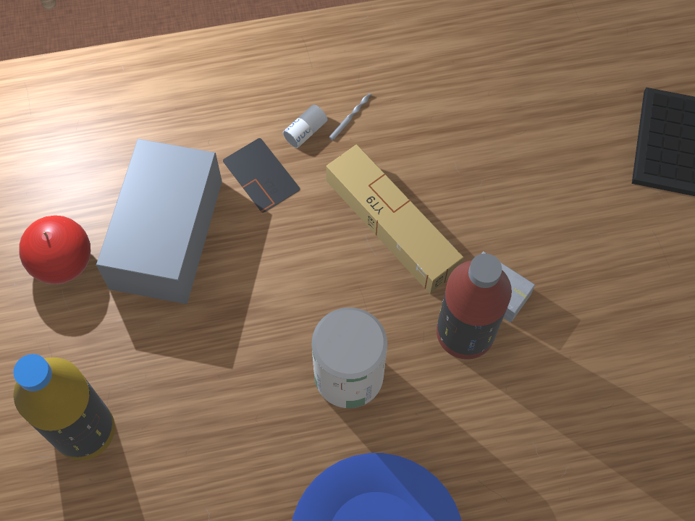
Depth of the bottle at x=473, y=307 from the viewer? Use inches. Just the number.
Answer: 38.8
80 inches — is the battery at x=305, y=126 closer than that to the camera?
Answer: Yep
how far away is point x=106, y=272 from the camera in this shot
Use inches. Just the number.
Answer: 42.8
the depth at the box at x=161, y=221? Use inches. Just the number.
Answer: 43.1
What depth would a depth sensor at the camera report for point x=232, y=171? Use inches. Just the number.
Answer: 47.1
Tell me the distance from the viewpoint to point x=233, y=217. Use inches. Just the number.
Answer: 46.2
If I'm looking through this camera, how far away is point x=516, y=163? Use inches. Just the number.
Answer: 47.4
